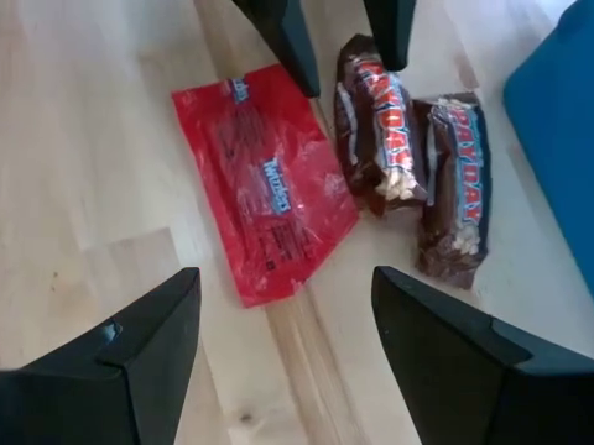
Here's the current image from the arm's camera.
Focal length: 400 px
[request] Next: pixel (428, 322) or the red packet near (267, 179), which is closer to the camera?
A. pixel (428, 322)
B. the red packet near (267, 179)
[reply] A. pixel (428, 322)
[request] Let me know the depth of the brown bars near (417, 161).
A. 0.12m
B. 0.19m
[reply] B. 0.19m
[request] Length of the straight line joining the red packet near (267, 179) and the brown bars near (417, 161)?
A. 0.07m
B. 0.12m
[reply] A. 0.07m
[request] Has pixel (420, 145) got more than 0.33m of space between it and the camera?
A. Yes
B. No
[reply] B. No
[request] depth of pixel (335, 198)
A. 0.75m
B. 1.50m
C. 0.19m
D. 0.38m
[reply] C. 0.19m
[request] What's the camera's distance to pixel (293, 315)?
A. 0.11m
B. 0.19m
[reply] B. 0.19m
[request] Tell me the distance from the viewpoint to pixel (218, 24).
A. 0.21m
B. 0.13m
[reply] A. 0.21m
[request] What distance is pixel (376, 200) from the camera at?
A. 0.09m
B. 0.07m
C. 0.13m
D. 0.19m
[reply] D. 0.19m
